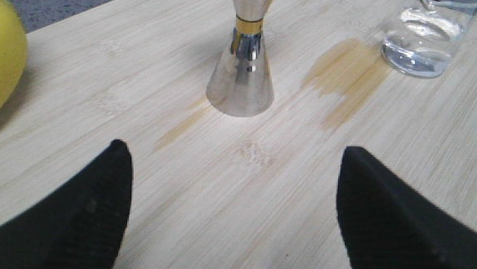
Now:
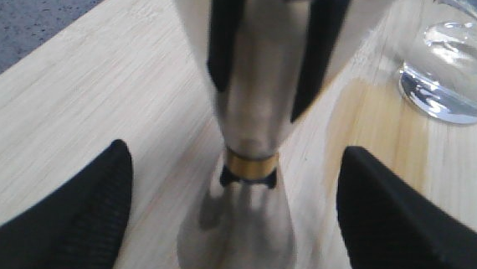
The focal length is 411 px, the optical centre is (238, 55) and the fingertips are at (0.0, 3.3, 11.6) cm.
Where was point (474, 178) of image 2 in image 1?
[406, 103]
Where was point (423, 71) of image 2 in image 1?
[398, 38]
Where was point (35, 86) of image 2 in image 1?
[151, 1]
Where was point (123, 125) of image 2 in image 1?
[194, 29]
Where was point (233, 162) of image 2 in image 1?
[239, 23]
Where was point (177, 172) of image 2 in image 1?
[217, 57]
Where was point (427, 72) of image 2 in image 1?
[401, 39]
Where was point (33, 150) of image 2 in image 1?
[144, 29]
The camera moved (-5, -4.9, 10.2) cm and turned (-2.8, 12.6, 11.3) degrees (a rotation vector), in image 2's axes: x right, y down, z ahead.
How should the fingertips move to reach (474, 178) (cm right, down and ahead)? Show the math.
Same point in image 1: (406, 103)
Lens distortion: small
Without the rotation = (406, 103) rotated by (2.8, -12.6, -11.3) degrees = (312, 57)
Disparity in x = 312 - 474 = -162 px
Pixels from centre = 312 - 238 = 74 px
Depth = (focal length × move right - pixels from centre × move ahead) / disparity = (411 × (-5) - 74 × 10.2) / (-162) = (-2055 - 754.8) / (-162) = -2809.8 / (-162) = 17.3 cm
Right of the camera ≈ 9.7 cm
Down from the camera ≈ 5.2 cm
Offset = (right, down, depth) - fingertips = (9.7, 5.2, 17.3) - (0.0, 3.3, 11.6) = (9.7, 1.9, 5.7) cm
Is that point where the fingertips would close? no
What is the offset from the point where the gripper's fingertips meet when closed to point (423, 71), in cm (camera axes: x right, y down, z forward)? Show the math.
Same point in image 1: (398, 38)
Lens distortion: small
Without the rotation = (398, 38) rotated by (2.8, -12.6, -11.3) degrees = (294, -1)
Disparity in x = 294 - 423 = -129 px
Pixels from centre = 294 - 238 = 56 px
Depth = (focal length × move right - pixels from centre × move ahead) / disparity = (411 × (-5) - 56 × 10.2) / (-129) = (-2055 - 571.2) / (-129) = -2626.2 / (-129) = 20.4 cm
Right of the camera = (x - centre x) × depth / focal length = (423 - 238) × 20.4 / 411 = 9.2 cm
Down from the camera = (y - centre y) × depth / focal length = (71 - 55) × 20.4 / 411 = 0.8 cm
Offset = (right, down, depth) - fingertips = (9.2, 0.8, 20.4) - (0.0, 3.3, 11.6) = (9.2, -2.5, 8.8) cm
Is that point where the fingertips would close? no
